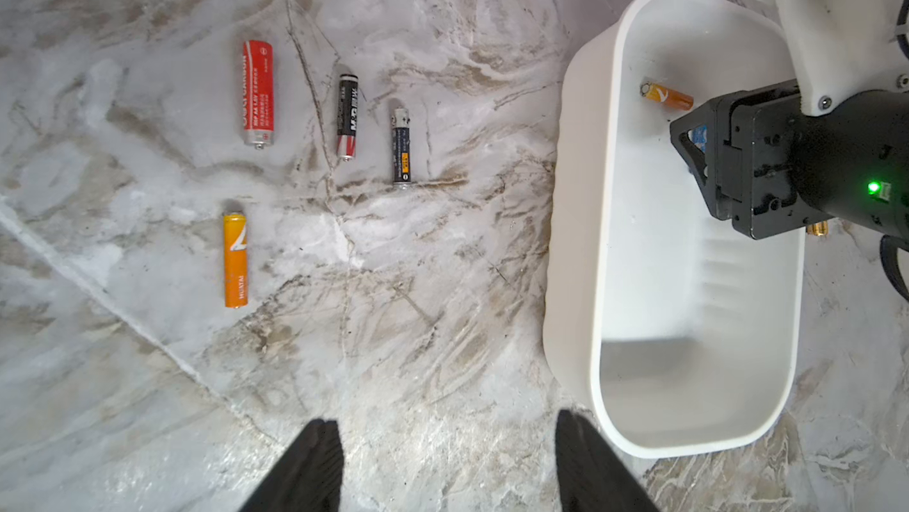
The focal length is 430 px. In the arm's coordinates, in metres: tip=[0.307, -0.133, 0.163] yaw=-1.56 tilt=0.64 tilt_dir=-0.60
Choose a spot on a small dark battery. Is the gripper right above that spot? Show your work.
Small dark battery: pixel (399, 147)
Spot straight below the gripper: (340, 305)
Gap right in the picture ≈ 0.030 m
Gap up in the picture ≈ 0.082 m
Picture right, in the arm's axes = (cos(yaw), sin(yaw)) = (cos(-1.56), sin(-1.56)) = (0.011, -1.000)
Picture up, in the arm's axes = (-sin(yaw), cos(yaw)) = (1.000, 0.011)
Move = gap right × picture right + gap up × picture up = 0.030 × (0.011, -1.000) + 0.082 × (1.000, 0.011) = (0.082, -0.029) m
Target = tip + move = (0.307, -0.133) + (0.082, -0.029) = (0.389, -0.162) m
Distance to move = √(0.082² + (-0.029)²) = 0.087 m
Lined up (within 0.02 m)? 0.087 ≥ 0.02, so no
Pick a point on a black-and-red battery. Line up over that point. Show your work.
Black-and-red battery: pixel (346, 116)
Spot straight below the gripper: (340, 305)
Gap right in the picture ≈ 0.000 m
Gap up in the picture ≈ 0.096 m
Picture right, in the arm's axes = (cos(yaw), sin(yaw)) = (cos(-1.56), sin(-1.56)) = (0.011, -1.000)
Picture up, in the arm's axes = (-sin(yaw), cos(yaw)) = (1.000, 0.011)
Move = gap right × picture right + gap up × picture up = 0.000 × (0.011, -1.000) + 0.096 × (1.000, 0.011) = (0.096, 0.001) m
Target = tip + move = (0.307, -0.133) + (0.096, 0.001) = (0.403, -0.132) m
Distance to move = √(0.096² + 0.001²) = 0.096 m
Lined up already (within 0.02 m)? 0.096 ≥ 0.02, so no
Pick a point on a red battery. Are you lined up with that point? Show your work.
Red battery: pixel (258, 93)
Spot straight below the gripper: (340, 305)
Gap right in the picture ≈ -0.043 m
Gap up in the picture ≈ 0.102 m
Picture right, in the arm's axes = (cos(yaw), sin(yaw)) = (cos(-1.56), sin(-1.56)) = (0.011, -1.000)
Picture up, in the arm's axes = (-sin(yaw), cos(yaw)) = (1.000, 0.011)
Move = gap right × picture right + gap up × picture up = -0.043 × (0.011, -1.000) + 0.102 × (1.000, 0.011) = (0.102, 0.044) m
Target = tip + move = (0.307, -0.133) + (0.102, 0.044) = (0.409, -0.089) m
Distance to move = √(0.102² + 0.044²) = 0.111 m
Lined up (within 0.02 m)? 0.111 ≥ 0.02, so no
